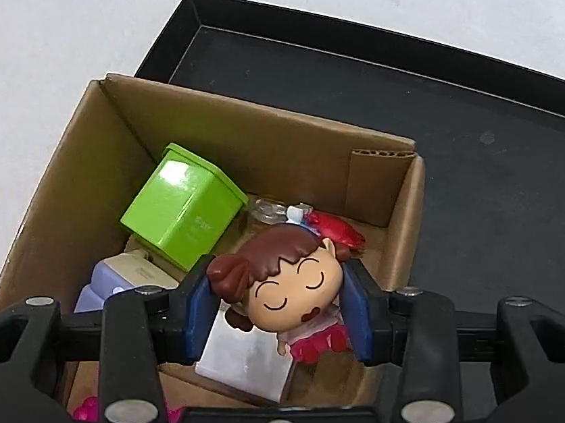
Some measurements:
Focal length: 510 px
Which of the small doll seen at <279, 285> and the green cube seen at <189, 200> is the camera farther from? In this photo, of the small doll seen at <279, 285> and the green cube seen at <189, 200>, the more distant one is the green cube.
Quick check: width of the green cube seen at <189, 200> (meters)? The span of the green cube seen at <189, 200> from edge to edge is 0.05 m.
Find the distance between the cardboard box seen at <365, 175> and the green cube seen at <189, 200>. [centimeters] Between the cardboard box seen at <365, 175> and the green cube seen at <189, 200>, the distance is 9 cm.
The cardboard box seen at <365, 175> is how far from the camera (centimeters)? The cardboard box seen at <365, 175> has a depth from the camera of 22 cm.
